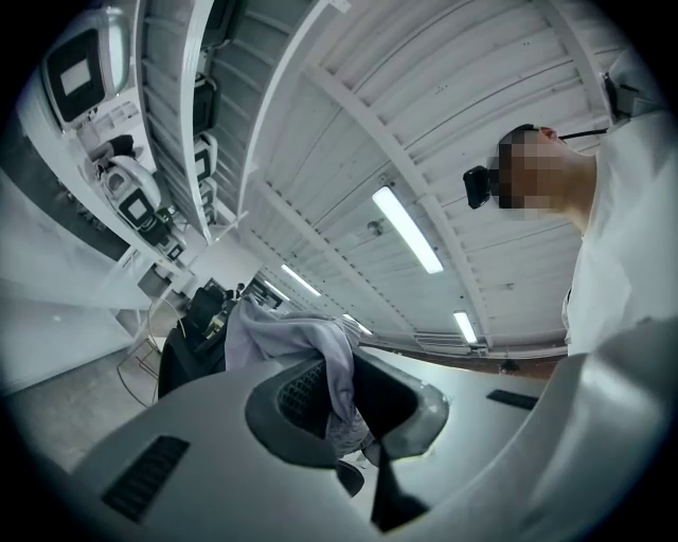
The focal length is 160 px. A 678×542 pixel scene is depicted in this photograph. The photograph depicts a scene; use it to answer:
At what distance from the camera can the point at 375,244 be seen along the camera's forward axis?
2.437 meters

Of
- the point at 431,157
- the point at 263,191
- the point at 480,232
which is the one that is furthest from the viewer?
the point at 263,191

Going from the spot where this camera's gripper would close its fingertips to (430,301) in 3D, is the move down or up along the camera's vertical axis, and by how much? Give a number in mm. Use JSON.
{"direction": "down", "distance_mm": 562}

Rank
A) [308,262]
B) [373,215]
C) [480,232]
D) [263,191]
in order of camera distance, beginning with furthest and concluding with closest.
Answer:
1. [308,262]
2. [263,191]
3. [373,215]
4. [480,232]

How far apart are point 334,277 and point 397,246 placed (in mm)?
1833

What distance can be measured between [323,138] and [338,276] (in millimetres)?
2636

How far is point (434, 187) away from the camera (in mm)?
1417

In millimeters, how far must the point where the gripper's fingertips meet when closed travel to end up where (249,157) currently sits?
1282

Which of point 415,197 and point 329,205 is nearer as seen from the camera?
point 415,197

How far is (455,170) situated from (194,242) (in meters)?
5.486

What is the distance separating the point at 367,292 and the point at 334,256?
3.518 feet

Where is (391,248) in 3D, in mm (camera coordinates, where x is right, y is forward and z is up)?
(769, 2345, 321)

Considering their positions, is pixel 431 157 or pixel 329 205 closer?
pixel 431 157

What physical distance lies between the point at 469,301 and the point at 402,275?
4.192 ft

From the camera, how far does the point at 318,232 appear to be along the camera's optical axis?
2.832m

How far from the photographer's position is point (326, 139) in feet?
4.925

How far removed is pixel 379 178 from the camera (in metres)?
1.610

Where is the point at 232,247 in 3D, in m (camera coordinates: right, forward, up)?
(-3.141, 4.131, 0.650)

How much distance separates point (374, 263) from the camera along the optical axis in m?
2.807

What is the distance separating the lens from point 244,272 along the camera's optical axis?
14.077ft

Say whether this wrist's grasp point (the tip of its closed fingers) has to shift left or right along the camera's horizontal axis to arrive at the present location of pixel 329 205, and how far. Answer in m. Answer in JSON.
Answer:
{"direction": "left", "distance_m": 0.162}

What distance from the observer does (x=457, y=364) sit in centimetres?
321.6

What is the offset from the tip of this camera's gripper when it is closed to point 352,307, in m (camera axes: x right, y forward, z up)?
(0.332, 4.451, -1.055)

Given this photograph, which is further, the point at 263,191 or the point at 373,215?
the point at 263,191

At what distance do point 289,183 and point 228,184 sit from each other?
3.961ft

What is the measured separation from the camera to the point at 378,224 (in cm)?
167.6

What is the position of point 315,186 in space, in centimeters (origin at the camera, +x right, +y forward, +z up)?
(-35.7, 209.8, 116.8)
